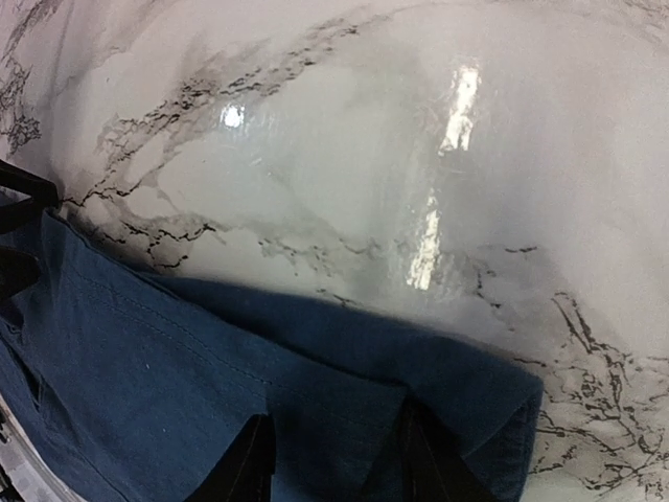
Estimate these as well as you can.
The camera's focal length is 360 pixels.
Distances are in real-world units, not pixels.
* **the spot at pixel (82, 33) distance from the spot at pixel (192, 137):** 4.4 in
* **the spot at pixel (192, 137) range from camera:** 4.4 in
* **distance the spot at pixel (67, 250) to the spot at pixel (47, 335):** 2.2 in
